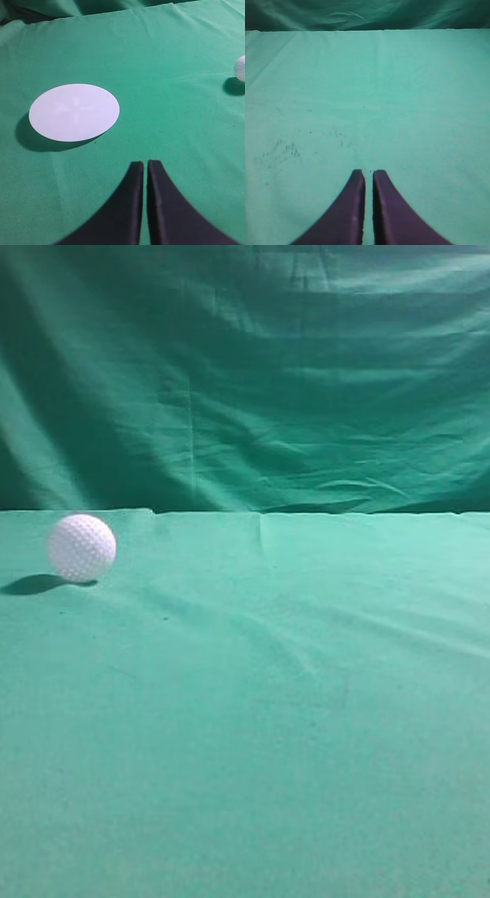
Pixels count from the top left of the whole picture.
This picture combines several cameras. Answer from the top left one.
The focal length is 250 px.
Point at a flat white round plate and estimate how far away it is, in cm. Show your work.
Location: (73, 111)
Endpoints: (29, 112), (119, 112)
Span in the image = 119 - 29 = 90 px
Real span ≈ 11.8 cm
Distance from the camera = focal length · real span / span in the image = 250 · 11.8 / 90 = 32.8 cm
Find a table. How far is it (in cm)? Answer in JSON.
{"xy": [172, 101], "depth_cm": 35.5}
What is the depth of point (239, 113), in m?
0.33
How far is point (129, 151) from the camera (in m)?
0.29
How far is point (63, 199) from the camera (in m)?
0.25
